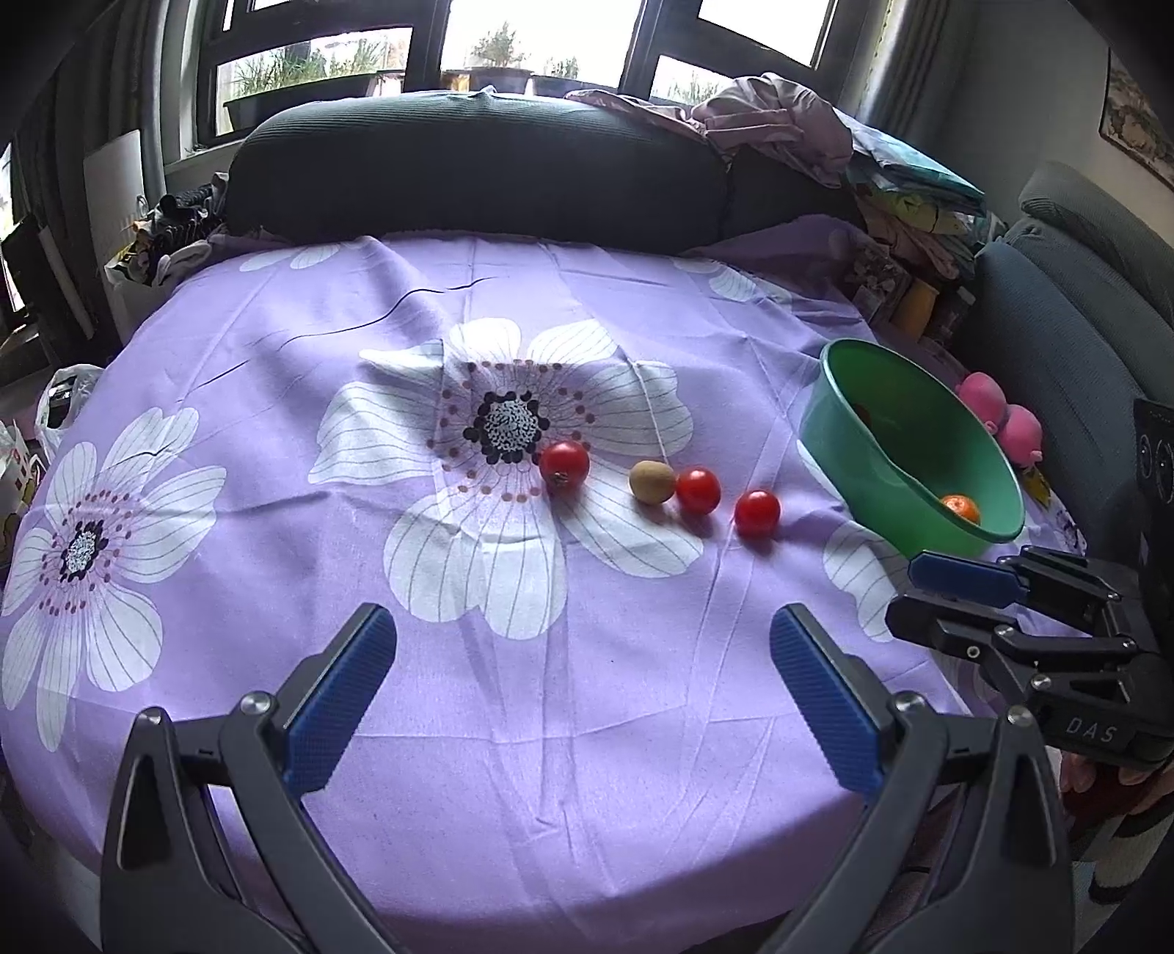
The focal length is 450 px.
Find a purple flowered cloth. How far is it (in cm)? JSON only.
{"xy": [514, 698], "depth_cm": 16.6}
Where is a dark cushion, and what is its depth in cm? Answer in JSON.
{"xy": [478, 169], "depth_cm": 47.6}
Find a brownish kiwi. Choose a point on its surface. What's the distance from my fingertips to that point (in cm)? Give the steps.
Where the fingertips would meet: at (588, 598), depth ≈ 13.1 cm
Brownish kiwi: at (651, 481), depth ≈ 25.0 cm
Ahead = object depth - fingertip depth = 25.0 - 13.1 = 11.9 cm
Right of the fingertips ≈ 3.5 cm
Down from the fingertips ≈ -3.4 cm
Distance = √(ahead² + right² + down²) = √(11.9² + 3.5² + (-3.4)²) = 12.9 cm
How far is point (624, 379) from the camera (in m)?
0.292
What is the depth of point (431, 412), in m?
0.255
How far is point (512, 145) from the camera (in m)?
0.469
